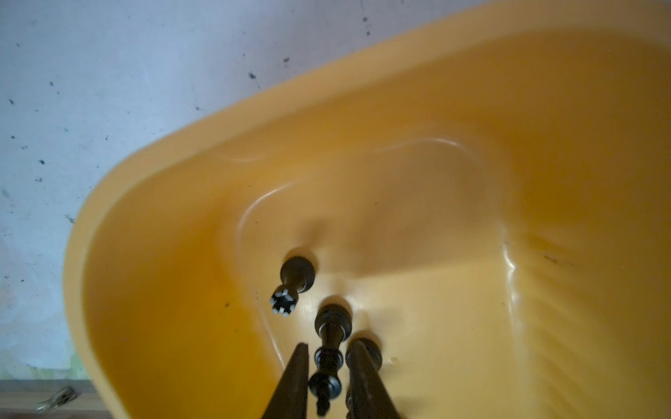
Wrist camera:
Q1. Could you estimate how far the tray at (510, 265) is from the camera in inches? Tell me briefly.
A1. That's 4.4 inches.

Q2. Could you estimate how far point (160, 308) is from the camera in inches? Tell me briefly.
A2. That's 3.3 inches.

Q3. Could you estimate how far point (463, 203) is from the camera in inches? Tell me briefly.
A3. That's 4.2 inches.

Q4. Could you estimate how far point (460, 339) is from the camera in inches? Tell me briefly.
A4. That's 4.9 inches.

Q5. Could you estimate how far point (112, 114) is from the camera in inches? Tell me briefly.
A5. That's 4.6 inches.

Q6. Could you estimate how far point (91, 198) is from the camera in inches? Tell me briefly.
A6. That's 2.1 inches.

